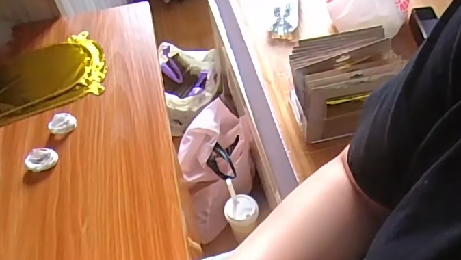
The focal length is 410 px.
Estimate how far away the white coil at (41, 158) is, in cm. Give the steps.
Edges: (24, 159), (58, 159)
Actual span ≈ 3.9 cm
Apparent span = 58 - 24 = 34 px
Depth = focal length * actual span / apparent span = 410 * 3.9 / 34 = 47.0 cm
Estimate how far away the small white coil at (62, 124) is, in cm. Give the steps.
Edges: (47, 124), (76, 124)
Actual span ≈ 3.6 cm
Apparent span = 76 - 47 = 29 px
Depth = focal length * actual span / apparent span = 410 * 3.6 / 29 = 50.9 cm
